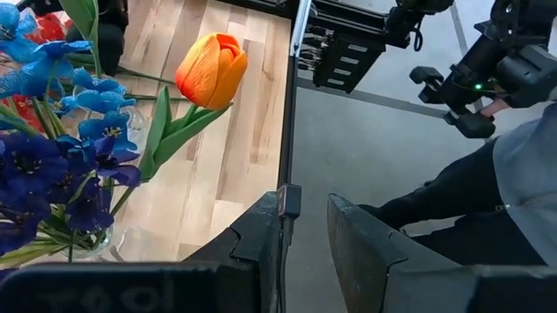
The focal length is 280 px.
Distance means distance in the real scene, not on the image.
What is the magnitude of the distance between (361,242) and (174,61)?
533mm

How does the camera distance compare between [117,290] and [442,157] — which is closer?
[117,290]

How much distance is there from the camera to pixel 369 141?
5.645 feet

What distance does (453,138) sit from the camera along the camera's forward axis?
190.8 cm

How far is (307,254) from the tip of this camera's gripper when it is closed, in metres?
1.312

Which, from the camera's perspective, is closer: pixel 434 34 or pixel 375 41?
pixel 375 41

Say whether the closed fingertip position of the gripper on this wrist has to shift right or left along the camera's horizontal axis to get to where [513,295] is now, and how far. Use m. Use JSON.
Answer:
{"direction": "right", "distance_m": 0.019}

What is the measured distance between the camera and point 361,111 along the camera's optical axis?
1.800 m

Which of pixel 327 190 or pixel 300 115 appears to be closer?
pixel 327 190

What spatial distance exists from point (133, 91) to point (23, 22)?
345 mm

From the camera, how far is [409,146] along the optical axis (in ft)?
5.853

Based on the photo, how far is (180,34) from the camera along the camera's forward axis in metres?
0.544

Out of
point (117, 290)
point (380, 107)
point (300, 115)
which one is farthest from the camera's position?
point (380, 107)

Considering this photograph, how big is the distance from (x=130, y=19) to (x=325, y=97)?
4.491 feet

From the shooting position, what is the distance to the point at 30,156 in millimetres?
142

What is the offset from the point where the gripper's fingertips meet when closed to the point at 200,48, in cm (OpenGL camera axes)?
(-5.2, 7.7, -3.7)

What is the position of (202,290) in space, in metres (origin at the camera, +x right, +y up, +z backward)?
(-0.010, -0.017, -0.035)

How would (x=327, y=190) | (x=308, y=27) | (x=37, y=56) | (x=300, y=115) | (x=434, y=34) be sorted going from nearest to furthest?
(x=37, y=56), (x=308, y=27), (x=327, y=190), (x=300, y=115), (x=434, y=34)

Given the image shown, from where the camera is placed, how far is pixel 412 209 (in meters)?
1.095

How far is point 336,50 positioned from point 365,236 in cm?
70.2

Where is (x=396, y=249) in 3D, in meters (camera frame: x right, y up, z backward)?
(0.027, -0.021, -0.065)

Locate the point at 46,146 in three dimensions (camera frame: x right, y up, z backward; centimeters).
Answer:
(-12.4, 0.7, -14.8)

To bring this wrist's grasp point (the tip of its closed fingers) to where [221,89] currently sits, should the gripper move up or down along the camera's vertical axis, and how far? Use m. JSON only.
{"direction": "up", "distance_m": 0.058}

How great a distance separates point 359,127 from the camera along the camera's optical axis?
68.66 inches

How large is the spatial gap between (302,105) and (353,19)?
1.021 metres

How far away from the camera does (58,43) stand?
5.96 inches

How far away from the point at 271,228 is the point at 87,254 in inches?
9.71
